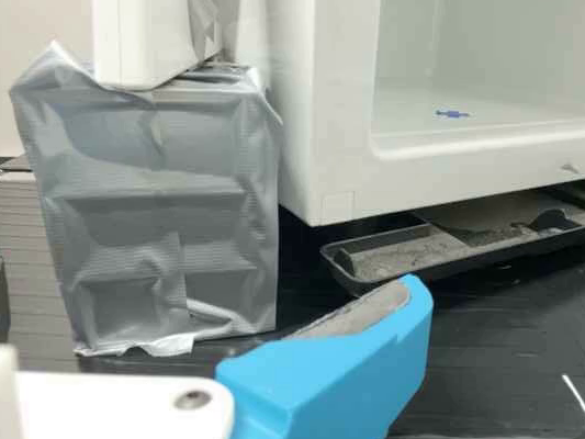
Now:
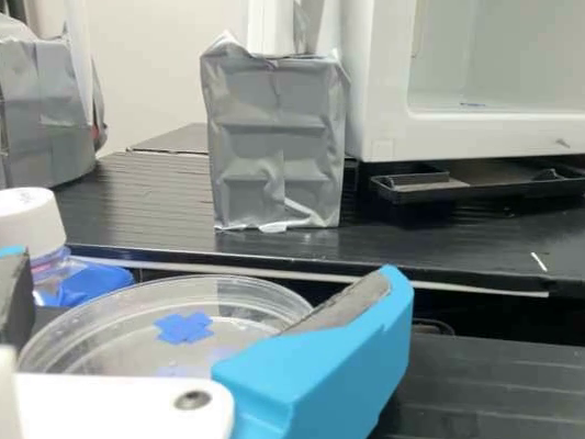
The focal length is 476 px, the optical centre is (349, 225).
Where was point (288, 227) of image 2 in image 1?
[196, 341]
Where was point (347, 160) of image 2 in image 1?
[287, 217]
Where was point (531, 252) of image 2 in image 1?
[563, 374]
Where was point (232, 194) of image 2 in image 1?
[98, 303]
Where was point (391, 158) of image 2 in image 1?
[350, 216]
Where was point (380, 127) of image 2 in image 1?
[332, 176]
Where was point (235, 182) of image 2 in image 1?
[101, 285]
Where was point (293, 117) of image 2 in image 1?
[190, 181]
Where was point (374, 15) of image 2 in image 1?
[316, 8]
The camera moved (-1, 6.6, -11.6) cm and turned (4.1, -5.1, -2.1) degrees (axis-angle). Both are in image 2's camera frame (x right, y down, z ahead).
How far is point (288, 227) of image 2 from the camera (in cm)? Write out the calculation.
Match in image 1: (196, 341)
Lens distortion: small
Corrected for the turn = (196, 341) rotated by (-4.1, 5.1, 2.1) degrees = (234, 369)
Disparity in y = 369 - 227 = 142 px
Pixels from centre = 369 - 225 = 144 px
Depth = (focal length · move down - pixels from centre · move ahead) / disparity = (476 · 6.6 - 144 · (-11.6)) / 142 = (3141.6 - (-1670.4)) / 142 = 4812 / 142 = 33.9 cm
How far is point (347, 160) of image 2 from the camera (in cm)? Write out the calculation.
Match in image 1: (287, 217)
Lens distortion: small
Corrected for the turn = (287, 217) rotated by (-4.1, 5.1, 2.1) degrees = (329, 250)
Disparity in y = 250 - 160 = 90 px
Pixels from centre = 250 - 225 = 25 px
Depth = (focal length · move down - pixels from centre · move ahead) / disparity = (476 · 6.6 - 25 · (-11.6)) / 90 = (3141.6 - (-290)) / 90 = 3431.6 / 90 = 38.1 cm
